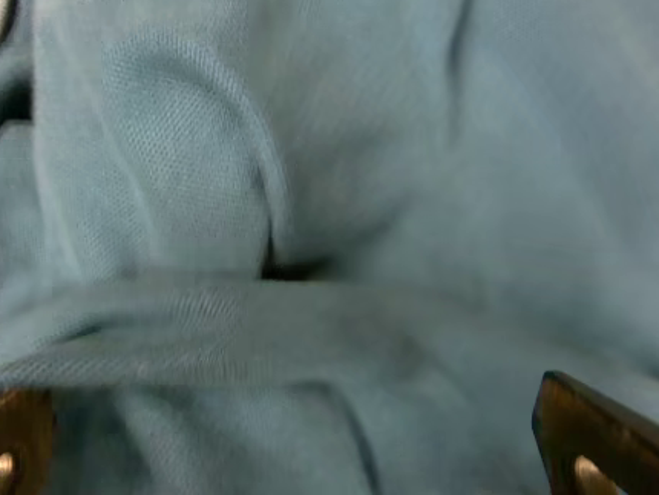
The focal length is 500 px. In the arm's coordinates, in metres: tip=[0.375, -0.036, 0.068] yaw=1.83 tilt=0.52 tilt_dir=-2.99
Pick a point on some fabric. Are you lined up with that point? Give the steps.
Fabric: at (367, 178)
Spot straight below the gripper: (282, 331)
Gap right in the image ≈ 0.027 m
Gap up in the image ≈ 0.051 m
Image right, in the arm's axes = (cos(yaw), sin(yaw)) = (cos(1.83), sin(1.83)) = (-0.256, 0.967)
Image up, in the arm's axes = (-sin(yaw), cos(yaw)) = (-0.967, -0.256)
Move = gap right · image right + gap up · image up = 0.027 · (-0.256, 0.967) + 0.051 · (-0.967, -0.256) = (-0.056, 0.013) m
Goal = tip + move = (0.375, -0.036) + (-0.056, 0.013) = (0.319, -0.023) m
Distance to move = √((-0.056)² + 0.013²) = 0.057 m
Lined up (within 0.02 m)? 0.057 ≥ 0.02, so no
